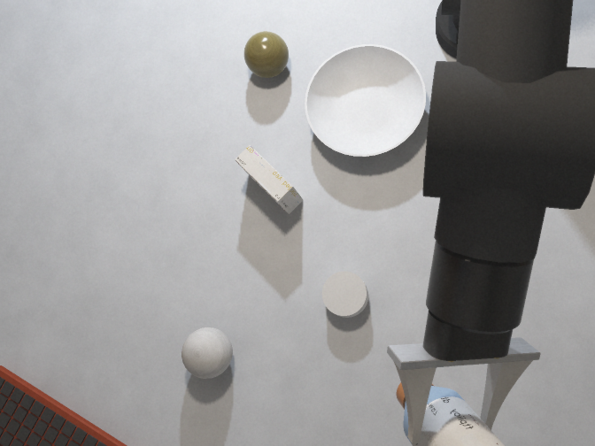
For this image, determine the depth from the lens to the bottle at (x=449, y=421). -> Roughly 14.9 inches
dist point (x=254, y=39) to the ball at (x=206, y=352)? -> Roughly 17.5 inches
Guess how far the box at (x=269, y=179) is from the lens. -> Roughly 30.3 inches
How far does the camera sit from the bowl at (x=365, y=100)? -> Roughly 32.9 inches
